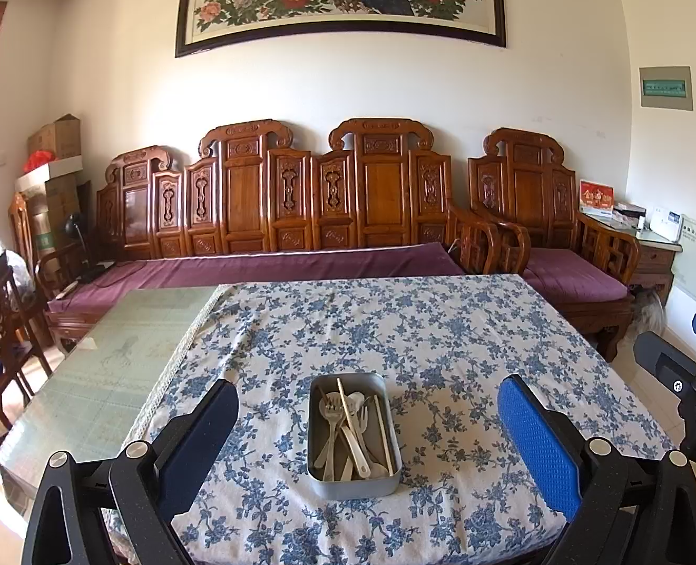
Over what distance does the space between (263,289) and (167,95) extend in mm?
1415

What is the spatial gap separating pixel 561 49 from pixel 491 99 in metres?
0.681

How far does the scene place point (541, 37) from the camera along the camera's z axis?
1.233m

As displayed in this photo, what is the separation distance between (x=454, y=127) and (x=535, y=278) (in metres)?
0.907

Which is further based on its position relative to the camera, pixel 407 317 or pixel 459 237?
pixel 459 237

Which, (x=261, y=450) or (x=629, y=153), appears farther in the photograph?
(x=629, y=153)

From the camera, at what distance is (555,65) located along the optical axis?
51.22 inches

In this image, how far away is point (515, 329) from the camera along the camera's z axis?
71.7cm

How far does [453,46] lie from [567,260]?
1285mm

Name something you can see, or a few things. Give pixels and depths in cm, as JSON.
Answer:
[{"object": "blue floral tablecloth", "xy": [422, 330], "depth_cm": 73.8}, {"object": "carved wooden sofa", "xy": [291, 205], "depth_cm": 158.9}, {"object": "grey metal tin", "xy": [353, 486], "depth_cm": 34.9}]

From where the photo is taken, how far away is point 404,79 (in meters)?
1.418

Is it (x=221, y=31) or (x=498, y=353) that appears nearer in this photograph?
(x=498, y=353)

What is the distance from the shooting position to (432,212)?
1587 millimetres

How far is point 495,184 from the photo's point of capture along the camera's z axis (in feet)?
5.083

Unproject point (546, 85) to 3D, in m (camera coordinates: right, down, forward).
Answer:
(1.124, -1.162, 1.362)

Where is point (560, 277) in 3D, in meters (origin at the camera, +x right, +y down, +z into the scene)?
(0.898, -0.025, 1.165)

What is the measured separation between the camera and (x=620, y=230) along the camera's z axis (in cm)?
120.6

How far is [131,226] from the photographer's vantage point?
1614 millimetres
